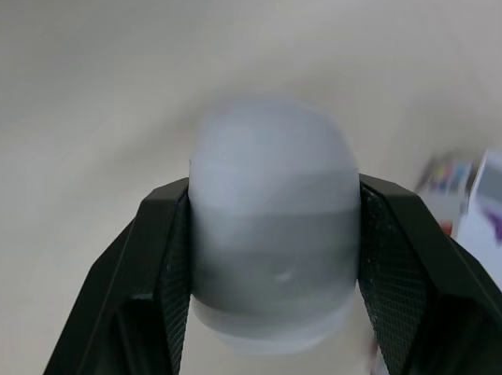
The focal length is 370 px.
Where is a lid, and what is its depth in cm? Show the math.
Position in the image: (273, 226)
Edges: (192, 225), (359, 225)
Span in pixels = 359 - 192 = 167 px
Actual span ≈ 3.7 cm
Distance = focal length · actual span / span in pixels = 370 · 3.7 / 167 = 8.2 cm
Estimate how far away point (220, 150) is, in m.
0.079
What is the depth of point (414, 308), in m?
0.062
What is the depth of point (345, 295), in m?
0.081
